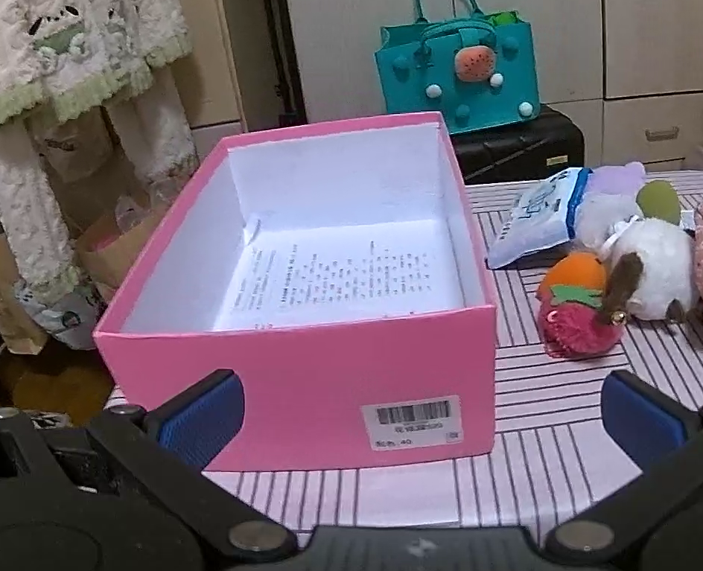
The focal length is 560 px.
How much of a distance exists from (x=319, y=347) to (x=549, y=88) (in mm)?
1097

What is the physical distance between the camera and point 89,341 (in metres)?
1.215

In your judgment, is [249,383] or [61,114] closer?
[249,383]

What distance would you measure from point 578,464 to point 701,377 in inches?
4.26

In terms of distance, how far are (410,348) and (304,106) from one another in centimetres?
99.7

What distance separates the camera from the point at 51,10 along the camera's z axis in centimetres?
73.7

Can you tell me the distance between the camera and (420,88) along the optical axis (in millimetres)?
951

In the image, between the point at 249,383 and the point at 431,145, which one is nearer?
the point at 249,383

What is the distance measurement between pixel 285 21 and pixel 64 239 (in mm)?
631

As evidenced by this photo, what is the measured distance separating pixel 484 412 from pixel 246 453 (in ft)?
0.434

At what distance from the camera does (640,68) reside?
1101 millimetres

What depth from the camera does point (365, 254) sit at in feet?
1.576

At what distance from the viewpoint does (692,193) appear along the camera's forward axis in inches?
19.13

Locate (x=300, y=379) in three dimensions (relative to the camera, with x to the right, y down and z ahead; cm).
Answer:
(-2.4, 4.4, 26.0)

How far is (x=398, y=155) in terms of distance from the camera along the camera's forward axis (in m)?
0.478

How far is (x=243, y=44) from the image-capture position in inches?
47.95

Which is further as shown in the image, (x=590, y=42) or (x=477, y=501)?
(x=590, y=42)

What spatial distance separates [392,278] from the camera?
1.453 ft

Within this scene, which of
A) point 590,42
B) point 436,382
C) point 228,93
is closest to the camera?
point 436,382

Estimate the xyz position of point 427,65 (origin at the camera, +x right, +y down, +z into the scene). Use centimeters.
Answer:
(12.8, -38.7, 92.3)

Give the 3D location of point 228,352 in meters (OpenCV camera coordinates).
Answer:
(-0.057, 0.031, 0.252)

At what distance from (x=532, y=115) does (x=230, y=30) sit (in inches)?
27.69

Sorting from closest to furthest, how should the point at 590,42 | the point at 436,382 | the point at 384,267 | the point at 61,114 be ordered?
the point at 436,382 → the point at 384,267 → the point at 61,114 → the point at 590,42
